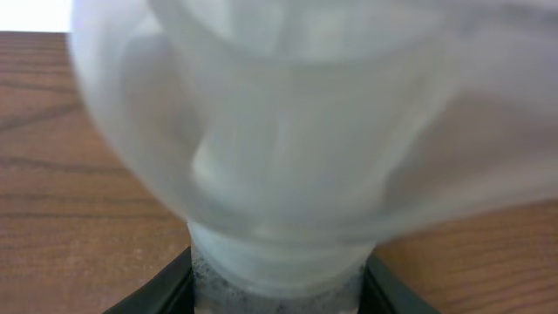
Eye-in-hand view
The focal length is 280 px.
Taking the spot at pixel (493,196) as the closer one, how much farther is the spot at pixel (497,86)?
approx. 31 millimetres
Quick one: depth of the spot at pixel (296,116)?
approx. 208 millimetres
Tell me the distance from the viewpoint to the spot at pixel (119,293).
approx. 153 millimetres
